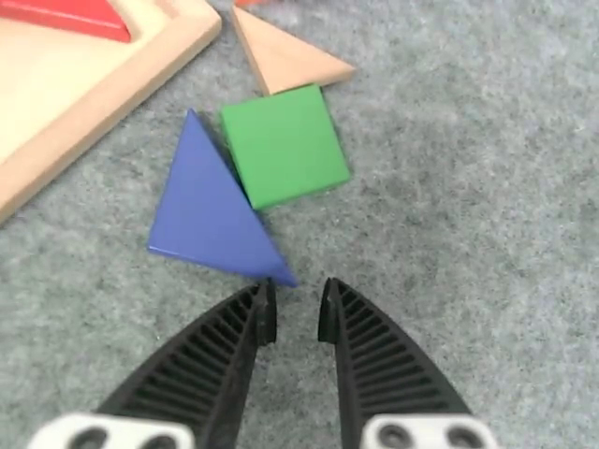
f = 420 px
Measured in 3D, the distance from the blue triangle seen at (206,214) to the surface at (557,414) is 15.5 centimetres.
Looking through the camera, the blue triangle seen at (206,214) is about 13.4 centimetres away.
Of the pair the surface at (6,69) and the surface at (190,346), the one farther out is the surface at (6,69).
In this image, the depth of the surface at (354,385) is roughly 8.7 centimetres.
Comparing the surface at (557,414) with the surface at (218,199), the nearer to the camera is the surface at (218,199).
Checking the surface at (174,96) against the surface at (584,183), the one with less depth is the surface at (174,96).
